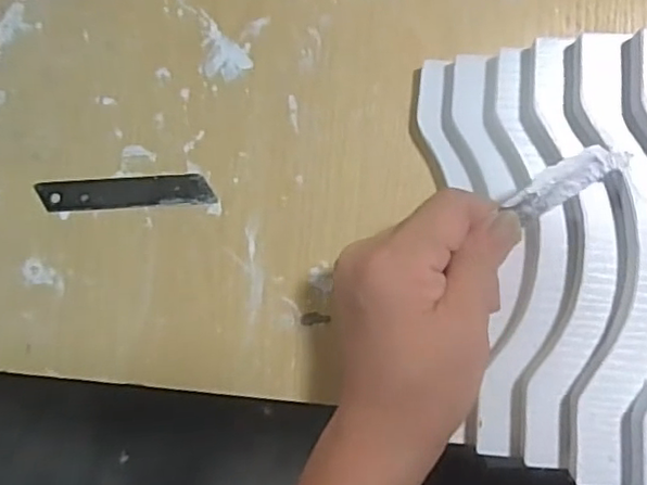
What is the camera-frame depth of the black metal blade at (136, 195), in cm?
36.6
